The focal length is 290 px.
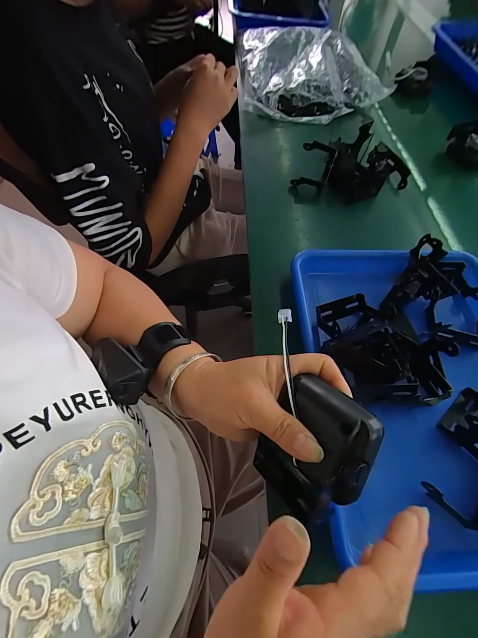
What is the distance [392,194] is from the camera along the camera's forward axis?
0.495 m

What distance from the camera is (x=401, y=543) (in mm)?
159

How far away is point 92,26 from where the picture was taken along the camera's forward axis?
0.426 m

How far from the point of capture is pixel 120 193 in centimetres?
48.0

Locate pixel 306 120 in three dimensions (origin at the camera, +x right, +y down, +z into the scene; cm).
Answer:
(13.4, -39.3, 58.2)

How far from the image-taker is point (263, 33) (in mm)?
722

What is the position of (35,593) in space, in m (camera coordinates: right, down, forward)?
(-0.104, 0.140, 0.150)

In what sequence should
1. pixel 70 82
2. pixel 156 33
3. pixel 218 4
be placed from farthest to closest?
pixel 218 4, pixel 156 33, pixel 70 82

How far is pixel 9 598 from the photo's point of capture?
0.468 feet

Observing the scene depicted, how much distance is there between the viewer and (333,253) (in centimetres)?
37.3

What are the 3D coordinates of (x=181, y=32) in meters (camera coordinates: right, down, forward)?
(-0.246, -1.224, 1.253)

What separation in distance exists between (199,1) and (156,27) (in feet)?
0.666

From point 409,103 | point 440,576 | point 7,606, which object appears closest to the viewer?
point 7,606

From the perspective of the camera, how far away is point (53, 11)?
1.322ft

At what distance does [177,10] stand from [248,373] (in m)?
1.622

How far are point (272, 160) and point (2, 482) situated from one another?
0.557 m

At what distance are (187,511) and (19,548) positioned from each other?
0.698 feet

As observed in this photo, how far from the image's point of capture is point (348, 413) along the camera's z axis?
18.6cm

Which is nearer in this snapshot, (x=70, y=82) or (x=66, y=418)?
(x=66, y=418)

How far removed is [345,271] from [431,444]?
0.705ft

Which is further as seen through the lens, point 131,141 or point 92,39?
point 131,141

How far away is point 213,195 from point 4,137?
0.763 m

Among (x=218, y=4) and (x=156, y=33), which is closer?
(x=156, y=33)
